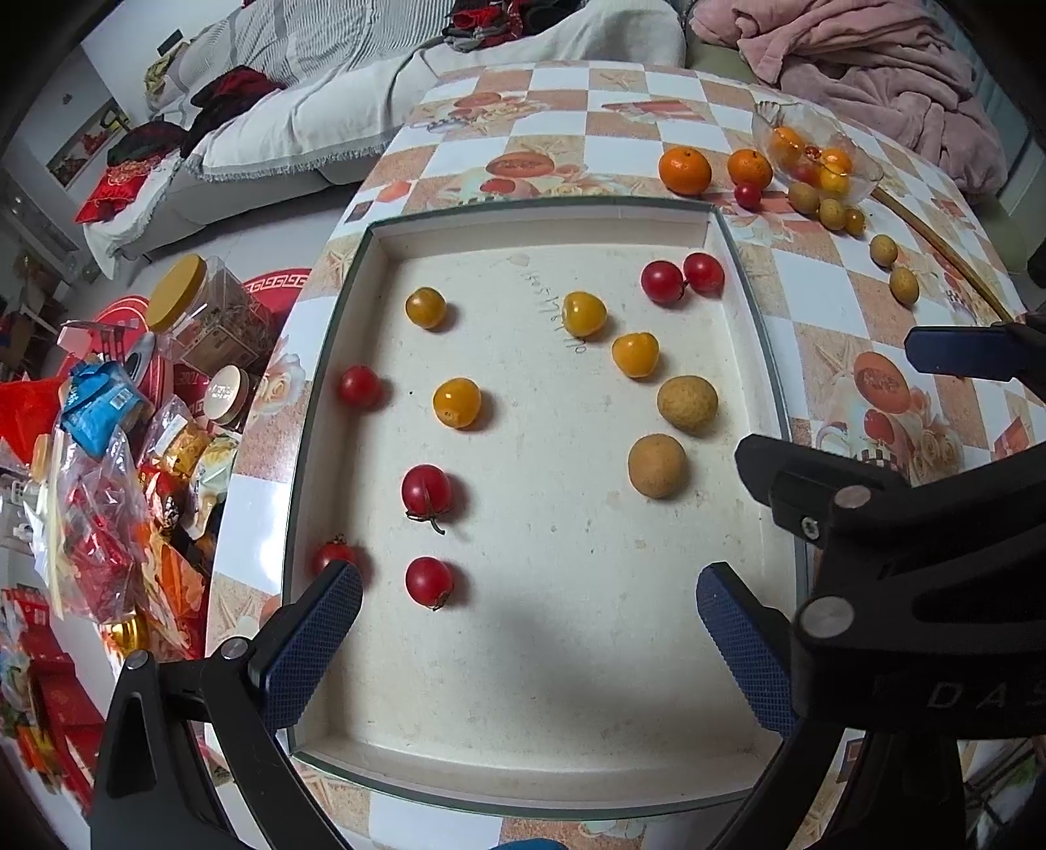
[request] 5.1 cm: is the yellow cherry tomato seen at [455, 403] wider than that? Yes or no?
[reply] no
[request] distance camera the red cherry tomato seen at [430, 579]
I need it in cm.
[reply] approx. 15.2 cm
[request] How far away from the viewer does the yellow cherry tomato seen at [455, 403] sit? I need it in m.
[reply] approx. 0.175 m
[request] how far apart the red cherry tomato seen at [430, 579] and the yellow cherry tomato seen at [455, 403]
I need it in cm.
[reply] approx. 7.6 cm
